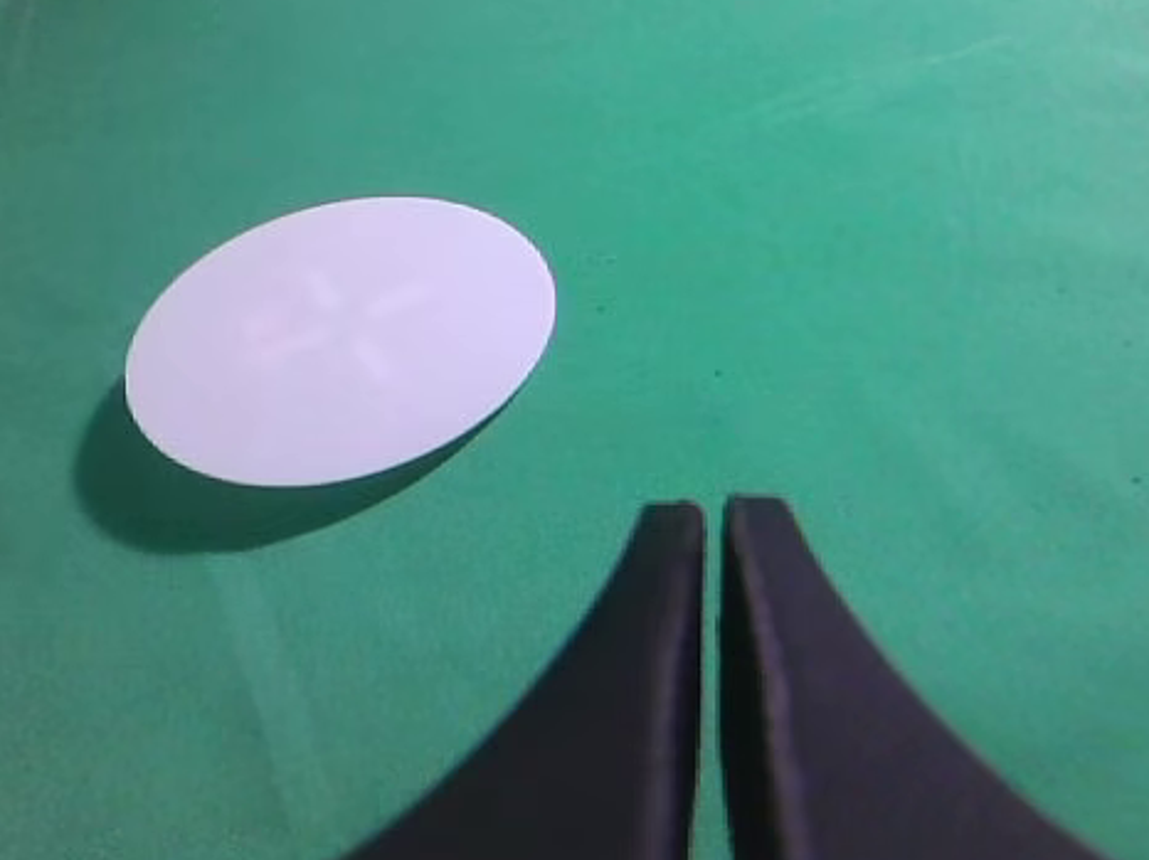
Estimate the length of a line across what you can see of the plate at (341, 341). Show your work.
True span ≈ 11.7 cm
Edge pixels: (132, 410), (550, 271)
Span in pixels = √((550 − 132)² + (410 − 271)²) = 441 px
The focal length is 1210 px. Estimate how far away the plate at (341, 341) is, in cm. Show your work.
Depth = focal length × true span / span in pixels = 1210 × 11.7 / 441 = 32.1 cm
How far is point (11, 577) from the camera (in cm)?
30.5
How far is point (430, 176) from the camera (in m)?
0.411
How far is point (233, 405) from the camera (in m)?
0.324
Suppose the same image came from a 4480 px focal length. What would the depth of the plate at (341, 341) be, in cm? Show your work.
Depth = focal length × true span / span in pixels = 4480 × 11.7 / 441 = 118.9 cm
